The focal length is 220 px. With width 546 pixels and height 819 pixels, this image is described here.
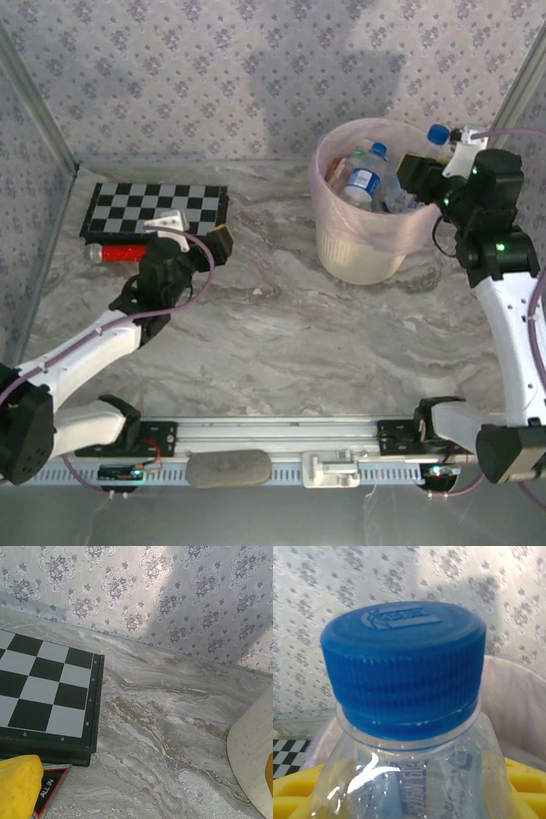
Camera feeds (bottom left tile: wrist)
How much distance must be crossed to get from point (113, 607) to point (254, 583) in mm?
314

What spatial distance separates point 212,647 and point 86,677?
386 millimetres

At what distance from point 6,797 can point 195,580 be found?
1.601 feet

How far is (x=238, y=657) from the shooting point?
0.627m

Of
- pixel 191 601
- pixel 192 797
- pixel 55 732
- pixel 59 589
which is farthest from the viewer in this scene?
pixel 191 601

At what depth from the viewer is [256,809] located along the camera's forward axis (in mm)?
331

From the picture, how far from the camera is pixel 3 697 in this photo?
271 millimetres

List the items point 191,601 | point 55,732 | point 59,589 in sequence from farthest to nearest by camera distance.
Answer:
point 191,601, point 59,589, point 55,732

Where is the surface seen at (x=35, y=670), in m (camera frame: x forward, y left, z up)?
(0.315, 0.139, 0.016)

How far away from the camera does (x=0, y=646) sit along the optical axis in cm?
32.3

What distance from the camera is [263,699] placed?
34.8cm

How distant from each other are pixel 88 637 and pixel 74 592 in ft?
0.301

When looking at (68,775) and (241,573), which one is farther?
(241,573)

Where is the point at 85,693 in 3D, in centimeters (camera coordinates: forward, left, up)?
(31.9, 7.1, -1.5)

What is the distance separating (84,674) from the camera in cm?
34.2

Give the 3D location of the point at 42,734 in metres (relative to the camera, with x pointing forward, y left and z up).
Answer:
(0.257, 0.106, -0.059)

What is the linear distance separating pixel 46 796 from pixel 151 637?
40.9cm

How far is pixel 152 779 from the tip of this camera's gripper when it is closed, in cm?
23.8

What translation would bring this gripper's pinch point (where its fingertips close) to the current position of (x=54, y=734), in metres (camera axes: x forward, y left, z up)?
(0.170, 0.101, -0.026)

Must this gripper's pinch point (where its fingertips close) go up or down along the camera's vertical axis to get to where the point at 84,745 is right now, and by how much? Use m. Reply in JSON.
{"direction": "down", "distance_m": 0.039}

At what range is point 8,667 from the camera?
0.992 ft

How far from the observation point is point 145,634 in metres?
0.545

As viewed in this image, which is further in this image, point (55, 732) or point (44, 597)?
point (44, 597)

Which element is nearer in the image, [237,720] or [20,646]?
[20,646]

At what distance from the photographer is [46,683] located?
306mm

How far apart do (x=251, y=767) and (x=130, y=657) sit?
0.994 ft

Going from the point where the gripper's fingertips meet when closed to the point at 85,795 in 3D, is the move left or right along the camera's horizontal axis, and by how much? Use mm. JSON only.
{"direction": "left", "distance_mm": 67}
